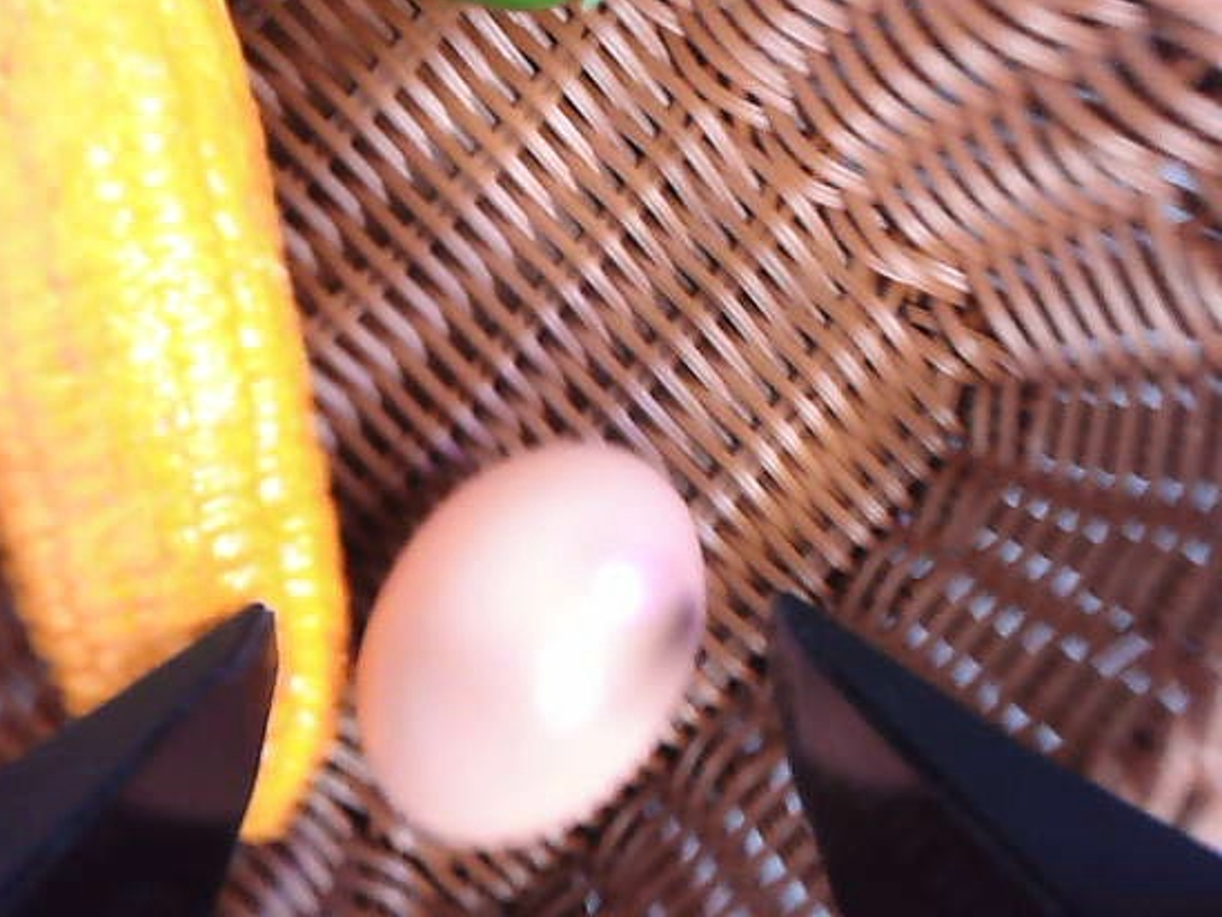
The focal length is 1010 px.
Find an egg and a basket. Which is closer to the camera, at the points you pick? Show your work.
Egg: at (533, 644), depth ≈ 13.4 cm
Basket: at (844, 232), depth ≈ 17.5 cm
Depths: 13.4 < 17.5
Closer: egg
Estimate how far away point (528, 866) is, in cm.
17.8
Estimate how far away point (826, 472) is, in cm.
17.7
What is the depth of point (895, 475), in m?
0.18
